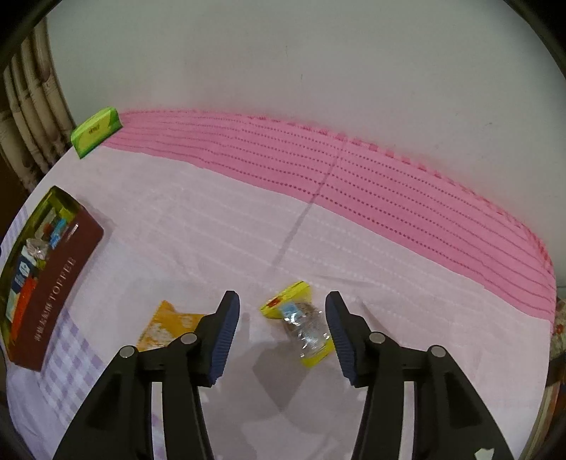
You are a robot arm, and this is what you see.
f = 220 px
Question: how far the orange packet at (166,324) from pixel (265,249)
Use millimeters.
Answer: 105 millimeters.

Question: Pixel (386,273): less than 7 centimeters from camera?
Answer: No.

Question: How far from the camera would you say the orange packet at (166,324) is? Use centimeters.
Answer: 12.8 centimeters.

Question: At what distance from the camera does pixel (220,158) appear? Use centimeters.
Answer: 26.6 centimeters.

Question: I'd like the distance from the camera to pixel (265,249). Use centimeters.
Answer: 19.4 centimeters.

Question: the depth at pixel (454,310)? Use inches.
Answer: 6.1 inches.

